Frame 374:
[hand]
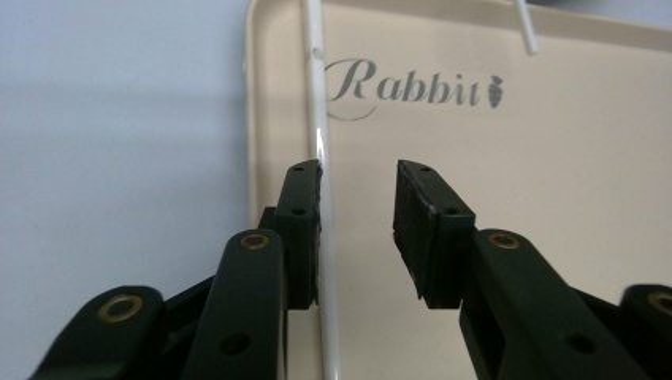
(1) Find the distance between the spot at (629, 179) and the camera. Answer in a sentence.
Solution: The spot at (629, 179) has a depth from the camera of 18.6 centimetres.
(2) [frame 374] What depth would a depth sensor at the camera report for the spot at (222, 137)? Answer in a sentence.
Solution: In camera coordinates, the spot at (222, 137) has a depth of 13.4 centimetres.
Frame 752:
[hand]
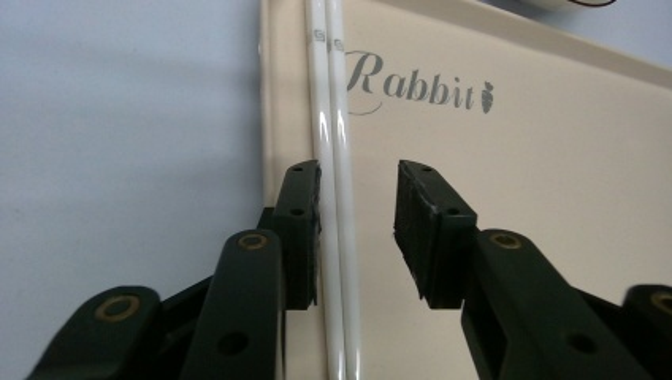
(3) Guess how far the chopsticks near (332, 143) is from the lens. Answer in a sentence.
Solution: The chopsticks near (332, 143) appear at a camera distance of 13.2 centimetres.
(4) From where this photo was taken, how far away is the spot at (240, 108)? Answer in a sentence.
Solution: The camera depth at the spot at (240, 108) is 12.7 centimetres.
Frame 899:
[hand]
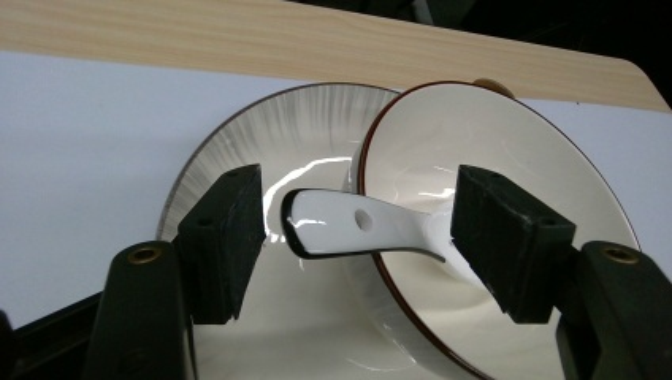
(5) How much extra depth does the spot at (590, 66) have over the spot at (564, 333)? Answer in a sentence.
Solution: The front-to-back separation from the spot at (564, 333) back to the spot at (590, 66) is 31.4 centimetres.
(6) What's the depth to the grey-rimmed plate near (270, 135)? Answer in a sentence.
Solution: Judging by eye, the grey-rimmed plate near (270, 135) is 16.8 centimetres from the camera.
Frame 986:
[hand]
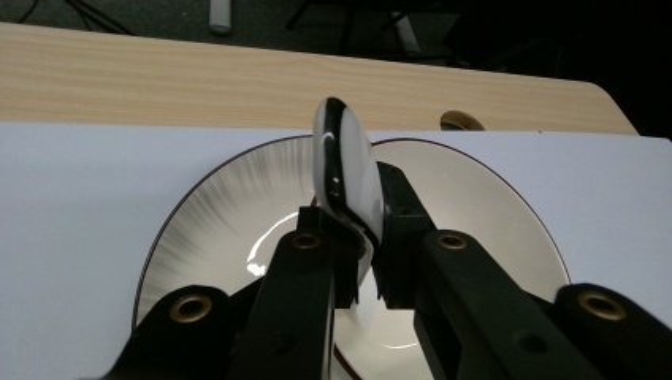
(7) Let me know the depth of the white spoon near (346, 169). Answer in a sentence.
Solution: The range from the camera to the white spoon near (346, 169) is 7.6 centimetres.
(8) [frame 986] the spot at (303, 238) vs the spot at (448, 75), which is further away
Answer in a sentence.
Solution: Comparing the spot at (303, 238) with the spot at (448, 75), the object at greater depth is the spot at (448, 75).
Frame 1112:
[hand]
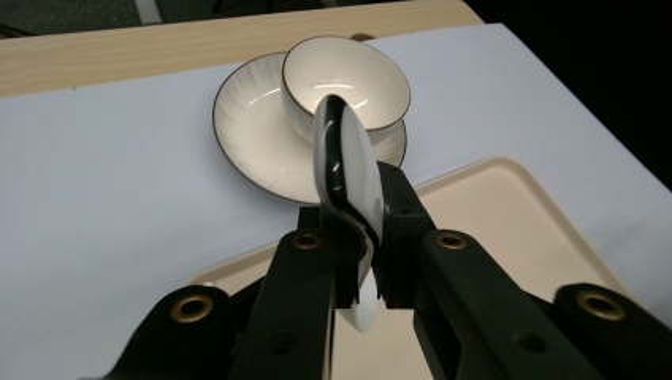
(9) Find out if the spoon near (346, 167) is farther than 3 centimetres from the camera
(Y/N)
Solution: Y
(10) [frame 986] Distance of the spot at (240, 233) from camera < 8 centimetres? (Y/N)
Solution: N
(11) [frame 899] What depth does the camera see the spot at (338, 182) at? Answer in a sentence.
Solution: From where the picture was taken, the spot at (338, 182) is about 18.1 centimetres away.
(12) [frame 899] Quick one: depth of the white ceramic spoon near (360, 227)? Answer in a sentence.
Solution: Measured from the camera, the white ceramic spoon near (360, 227) is 9.0 centimetres away.
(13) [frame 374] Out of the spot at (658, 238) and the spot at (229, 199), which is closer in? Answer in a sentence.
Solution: In the comparison between the spot at (658, 238) and the spot at (229, 199), the closer to the camera is the spot at (229, 199).
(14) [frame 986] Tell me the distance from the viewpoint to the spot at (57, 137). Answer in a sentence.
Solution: The depth of the spot at (57, 137) is 18.9 centimetres.
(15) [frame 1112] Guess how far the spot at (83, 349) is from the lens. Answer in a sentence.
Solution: In camera coordinates, the spot at (83, 349) has a depth of 21.6 centimetres.
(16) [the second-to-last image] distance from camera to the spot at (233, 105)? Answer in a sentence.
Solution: The distance from the camera to the spot at (233, 105) is 26.0 centimetres.
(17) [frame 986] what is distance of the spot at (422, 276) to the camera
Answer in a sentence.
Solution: Along the camera's viewing axis, the spot at (422, 276) is 7.9 centimetres out.
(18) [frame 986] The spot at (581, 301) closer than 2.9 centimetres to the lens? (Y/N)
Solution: N
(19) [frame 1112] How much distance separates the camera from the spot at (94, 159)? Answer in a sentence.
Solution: The spot at (94, 159) has a depth from the camera of 28.3 centimetres.
